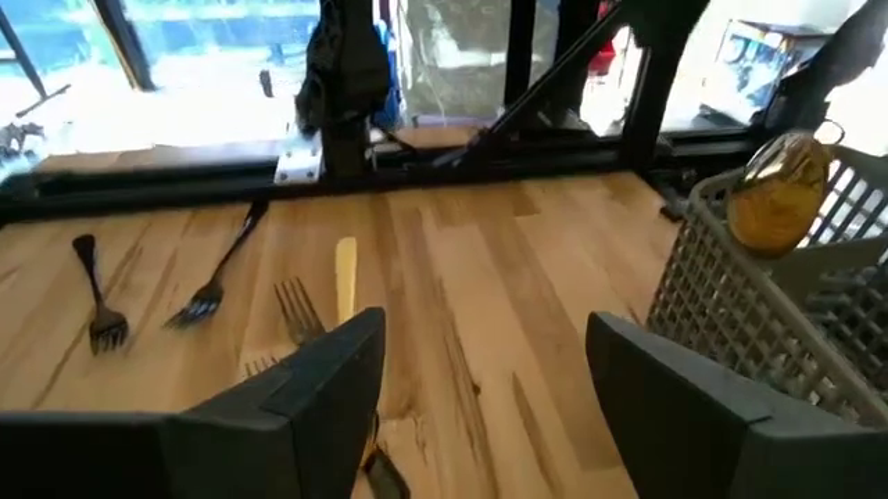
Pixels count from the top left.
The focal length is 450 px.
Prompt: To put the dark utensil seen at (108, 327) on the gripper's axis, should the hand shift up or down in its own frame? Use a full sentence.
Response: In gripper coordinates, the vertical direction toward the dark utensil seen at (108, 327) is down.

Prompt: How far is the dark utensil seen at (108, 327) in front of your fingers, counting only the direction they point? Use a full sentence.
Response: Along where the gripper points, the separation between its tips and the dark utensil seen at (108, 327) is 225 mm.

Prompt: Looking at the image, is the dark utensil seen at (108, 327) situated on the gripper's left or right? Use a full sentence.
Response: Aligning the TCP with the dark utensil seen at (108, 327) requires a shift to the left.

